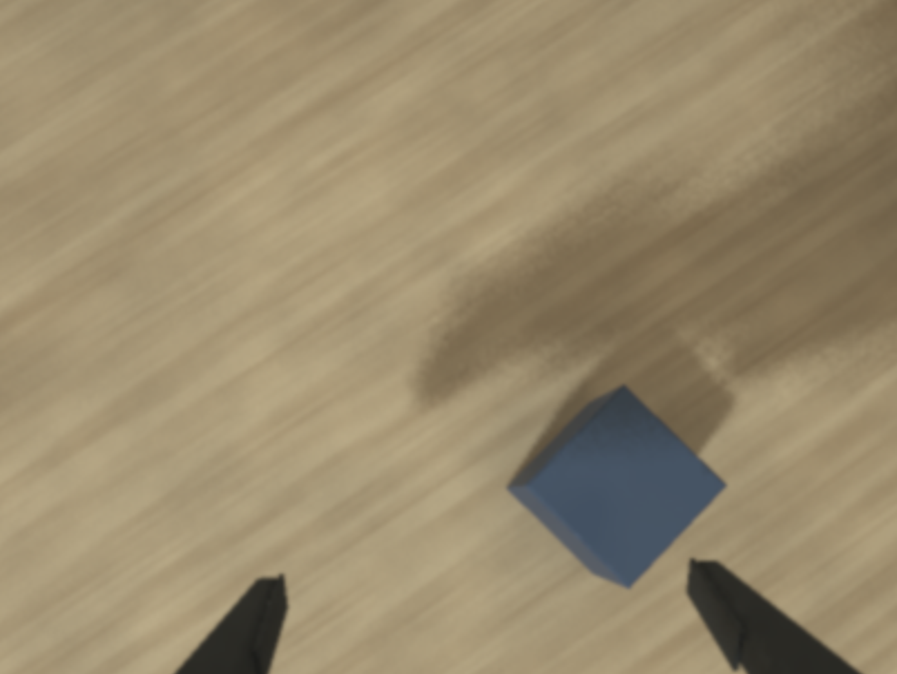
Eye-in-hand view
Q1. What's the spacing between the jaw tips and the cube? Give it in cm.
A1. approx. 6.0 cm

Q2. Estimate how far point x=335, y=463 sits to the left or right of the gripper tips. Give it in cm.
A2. left by 4.3 cm

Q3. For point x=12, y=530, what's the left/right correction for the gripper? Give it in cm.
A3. left by 14.7 cm

